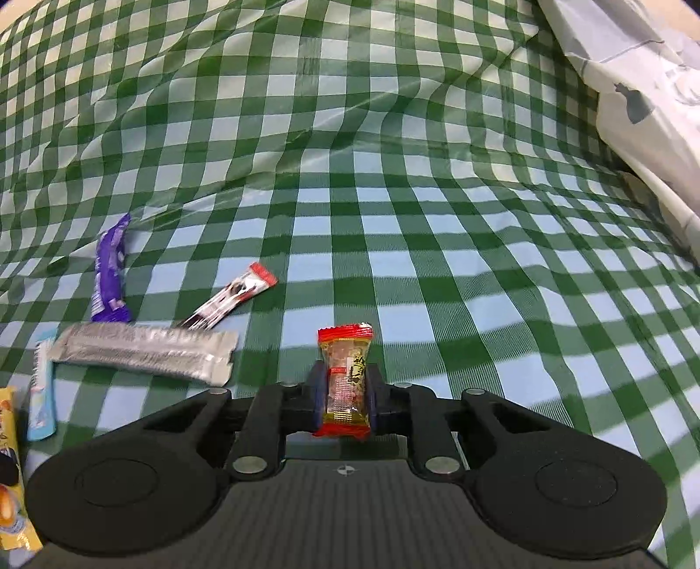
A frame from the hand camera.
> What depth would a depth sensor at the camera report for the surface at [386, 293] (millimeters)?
It's about 214 mm away.
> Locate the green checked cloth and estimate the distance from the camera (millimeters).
[394, 218], 286 mm
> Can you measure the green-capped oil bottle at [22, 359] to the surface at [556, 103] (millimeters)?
I can't answer that: there isn't a green-capped oil bottle in the photo.
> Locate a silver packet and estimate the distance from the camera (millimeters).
[145, 357], 168 mm
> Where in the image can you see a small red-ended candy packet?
[345, 380]
